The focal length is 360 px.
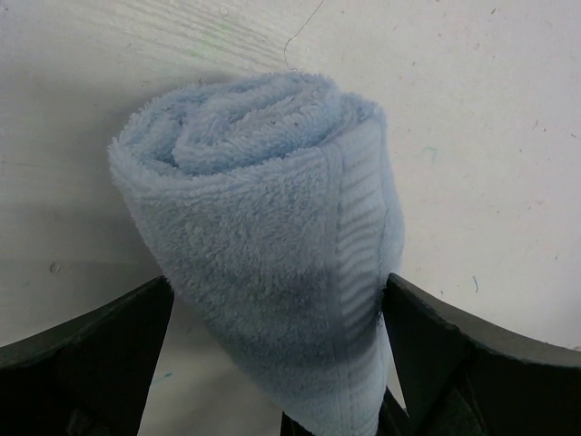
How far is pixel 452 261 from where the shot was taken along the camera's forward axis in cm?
26.8

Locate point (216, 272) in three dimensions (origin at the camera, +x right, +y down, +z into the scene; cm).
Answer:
(-2.3, 1.5, 10.3)

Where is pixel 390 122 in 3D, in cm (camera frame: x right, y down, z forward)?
(5.0, -5.2, 18.5)

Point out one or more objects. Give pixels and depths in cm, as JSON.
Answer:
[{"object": "rolled light blue towel", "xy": [263, 245], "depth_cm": 10.0}]

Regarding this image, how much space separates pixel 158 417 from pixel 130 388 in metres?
0.098

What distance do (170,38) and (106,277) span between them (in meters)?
0.095

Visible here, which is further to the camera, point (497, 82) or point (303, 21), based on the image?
point (497, 82)

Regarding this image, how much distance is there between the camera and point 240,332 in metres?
0.116

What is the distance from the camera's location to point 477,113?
21.6cm

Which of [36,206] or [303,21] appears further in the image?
[303,21]

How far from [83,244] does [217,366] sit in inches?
3.90

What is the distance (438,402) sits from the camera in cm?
9.2

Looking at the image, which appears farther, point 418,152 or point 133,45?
point 418,152

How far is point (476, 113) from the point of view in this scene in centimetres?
21.6

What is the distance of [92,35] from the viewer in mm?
111

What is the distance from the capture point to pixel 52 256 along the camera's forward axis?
131 millimetres

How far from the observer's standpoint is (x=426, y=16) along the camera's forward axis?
0.559 ft
